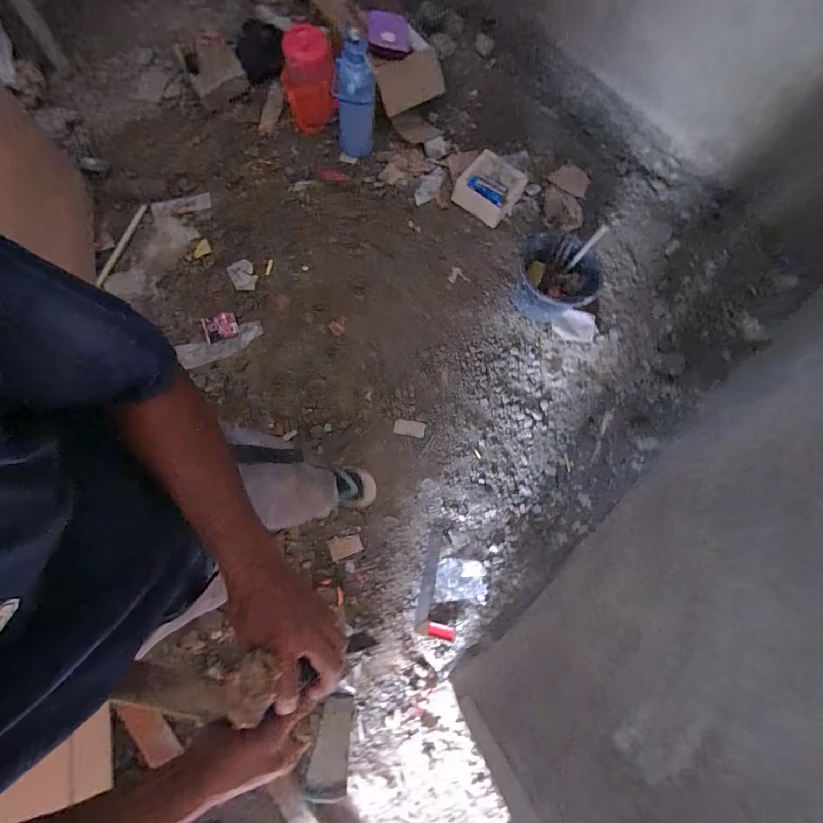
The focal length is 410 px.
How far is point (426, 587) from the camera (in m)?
1.315
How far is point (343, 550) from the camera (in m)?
1.358
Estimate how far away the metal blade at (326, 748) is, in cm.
44.1
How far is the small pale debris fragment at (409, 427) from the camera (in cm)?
144.4
